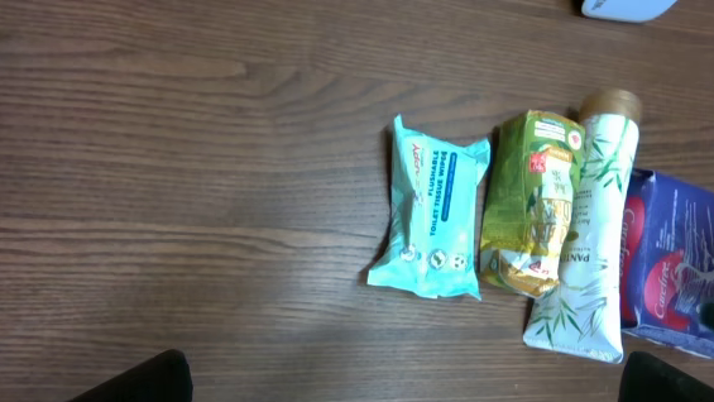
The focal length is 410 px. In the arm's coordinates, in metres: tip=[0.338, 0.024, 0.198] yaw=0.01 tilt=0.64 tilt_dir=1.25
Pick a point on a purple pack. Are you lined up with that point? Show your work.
Purple pack: pixel (690, 229)
Where the gripper would land if lowered vertically: (326, 316)
Offset right in the picture ≈ 0.266 m
Offset up in the picture ≈ 0.066 m
Picture right, in the arm's axes = (cos(yaw), sin(yaw)) = (cos(0.01), sin(0.01)) = (1.000, 0.010)
Picture up, in the arm's axes = (-sin(yaw), cos(yaw)) = (-0.010, 1.000)
Move = offset right × picture right + offset up × picture up = 0.266 × (1.000, 0.010) + 0.066 × (-0.010, 1.000) = (0.265, 0.069) m
Goal = tip + move = (0.338, 0.024) + (0.265, 0.069) = (0.603, 0.093) m
Length of the move = √(0.265² + 0.069²) = 0.274 m
Lined up (within 0.02 m)? 0.274 ≥ 0.02, so no
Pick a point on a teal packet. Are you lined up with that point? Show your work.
Teal packet: pixel (423, 266)
Where the gripper would land if lowered vertically: (326, 316)
Offset right in the picture ≈ 0.062 m
Offset up in the picture ≈ 0.035 m
Picture right, in the arm's axes = (cos(yaw), sin(yaw)) = (cos(0.01), sin(0.01)) = (1.000, 0.010)
Picture up, in the arm's axes = (-sin(yaw), cos(yaw)) = (-0.010, 1.000)
Move = offset right × picture right + offset up × picture up = 0.062 × (1.000, 0.010) + 0.035 × (-0.010, 1.000) = (0.062, 0.036) m
Goal = tip + move = (0.338, 0.024) + (0.062, 0.036) = (0.400, 0.060) m
Length of the move = √(0.062² + 0.036²) = 0.072 m
Lined up (within 0.02 m)? 0.072 ≥ 0.02, so no
